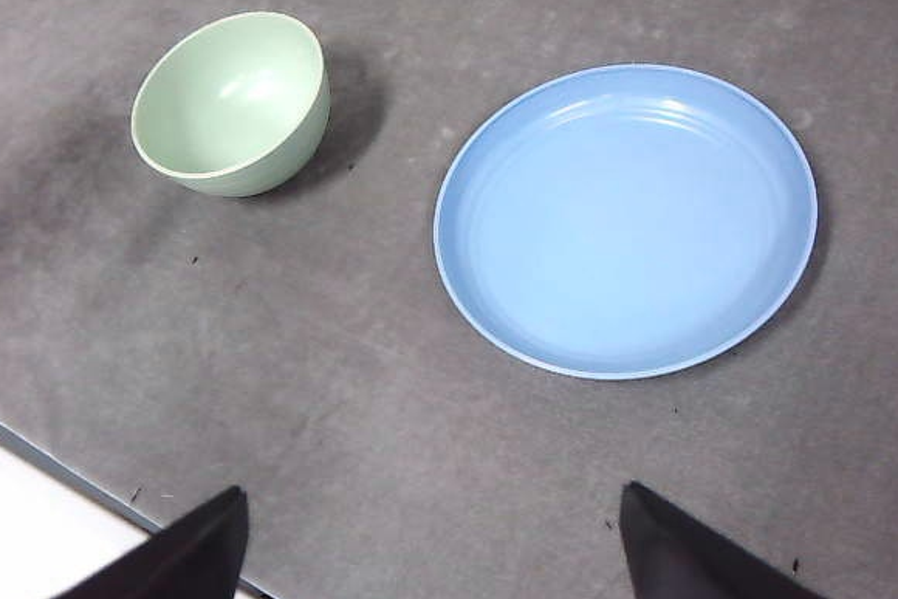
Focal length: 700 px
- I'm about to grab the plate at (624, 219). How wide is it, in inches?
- Approximately 7.8 inches.
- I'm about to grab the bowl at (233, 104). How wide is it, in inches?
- Approximately 5.4 inches.
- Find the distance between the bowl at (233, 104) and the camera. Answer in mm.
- Approximately 509 millimeters.
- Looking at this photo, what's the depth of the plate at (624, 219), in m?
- Approximately 0.399 meters.
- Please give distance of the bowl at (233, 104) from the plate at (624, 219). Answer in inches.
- Approximately 11.6 inches.
